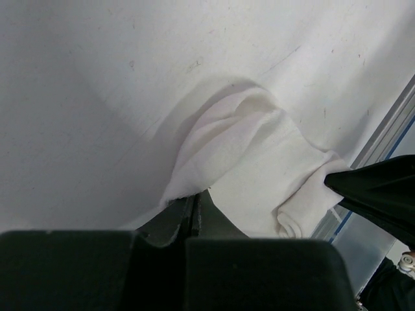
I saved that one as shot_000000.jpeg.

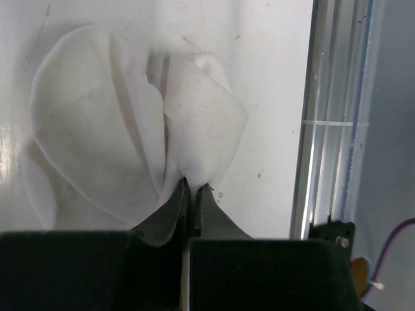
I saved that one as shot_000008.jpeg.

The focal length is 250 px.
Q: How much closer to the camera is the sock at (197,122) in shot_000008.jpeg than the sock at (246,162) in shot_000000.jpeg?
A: 0.043 m
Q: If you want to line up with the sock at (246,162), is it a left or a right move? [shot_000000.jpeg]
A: right
